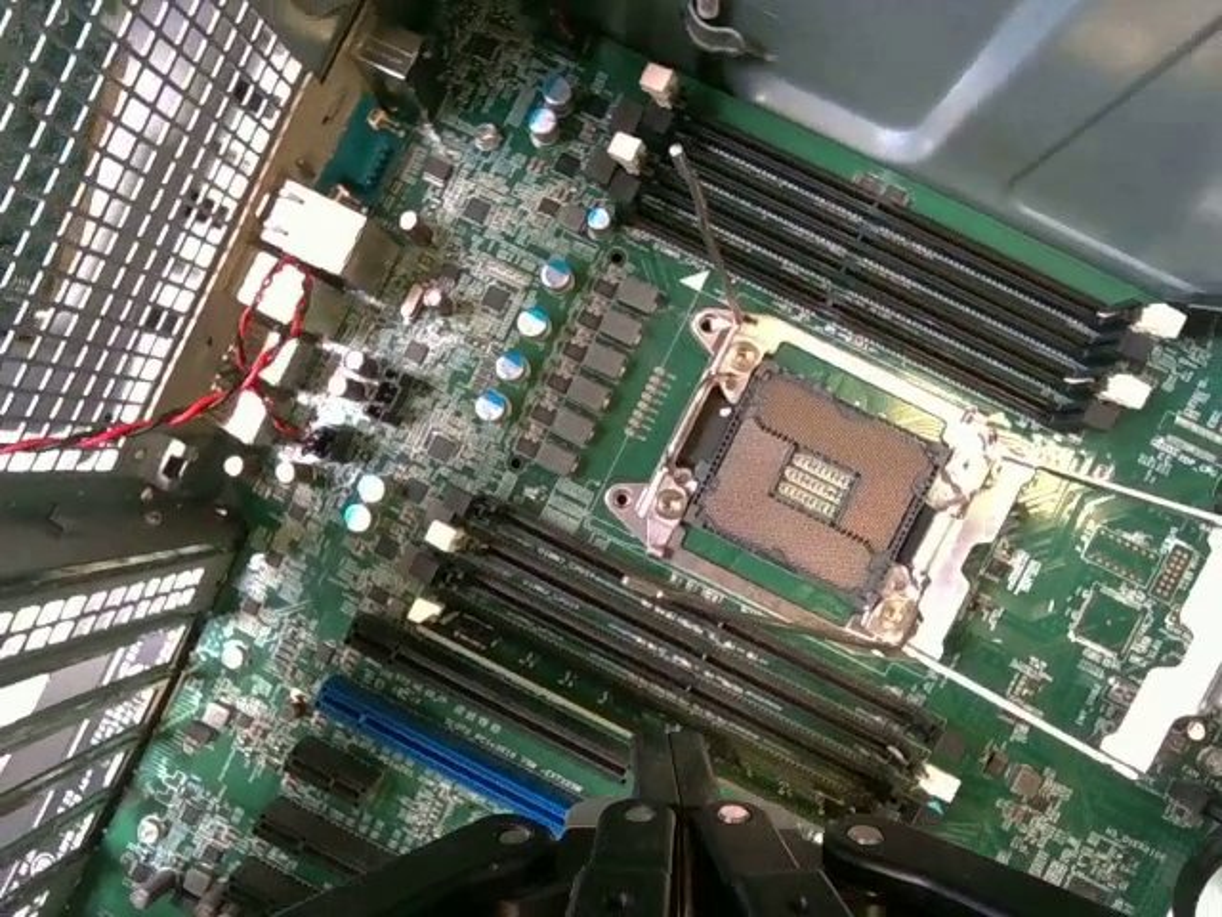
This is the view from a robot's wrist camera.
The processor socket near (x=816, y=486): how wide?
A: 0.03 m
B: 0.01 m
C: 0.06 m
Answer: C: 0.06 m
